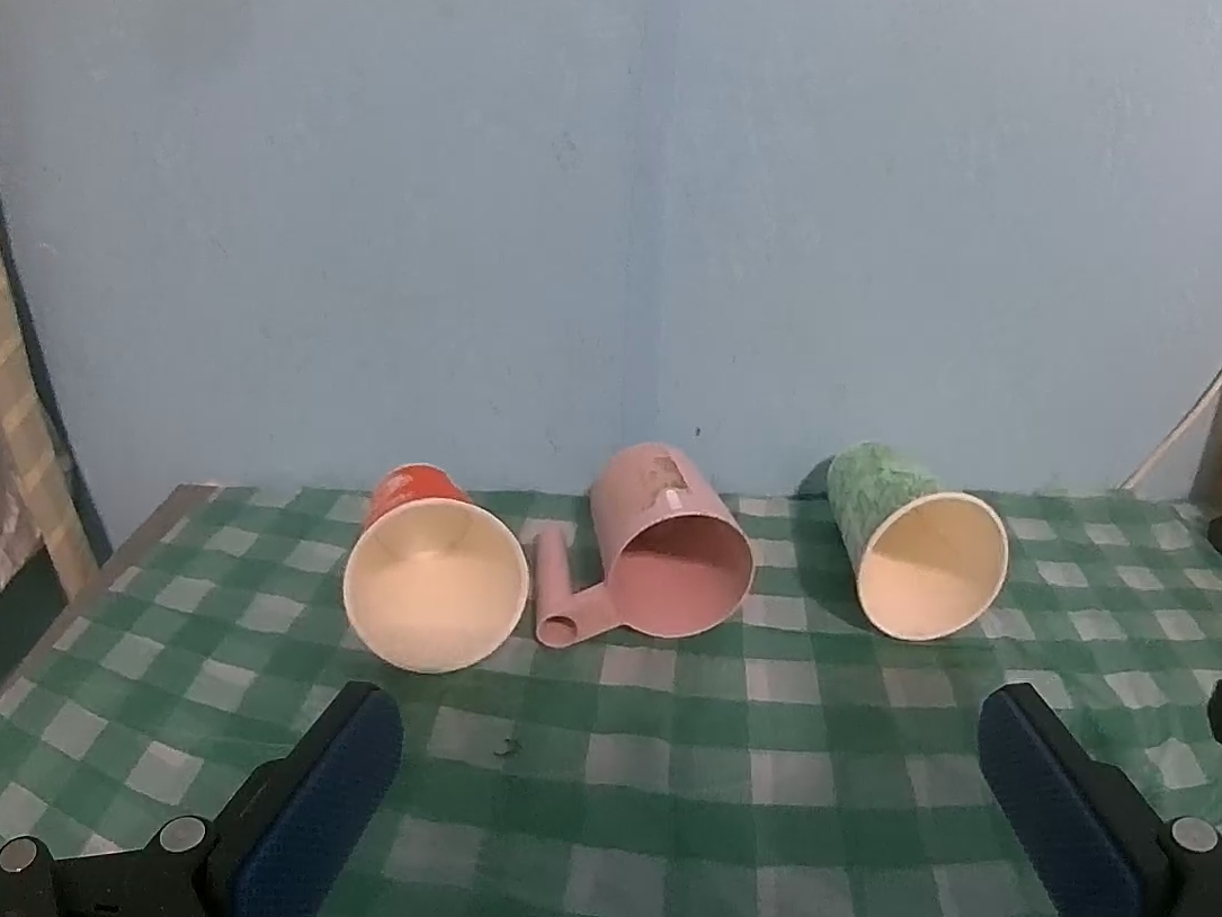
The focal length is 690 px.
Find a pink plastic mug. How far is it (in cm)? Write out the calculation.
Location: (675, 544)
Endpoints: (633, 446), (648, 634)
Size in the image = sqrt((648 - 633)**2 + (634 - 446)**2) = 189 px
Actual size ~ 10.6 cm
Distance from the camera = focal length * actual size / size in the image = 690 * 10.6 / 189 = 38.7 cm
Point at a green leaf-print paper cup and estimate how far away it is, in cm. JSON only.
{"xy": [930, 550], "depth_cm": 38.7}
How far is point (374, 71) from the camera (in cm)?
34.4
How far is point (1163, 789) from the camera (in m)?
0.254
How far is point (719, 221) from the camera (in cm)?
41.1
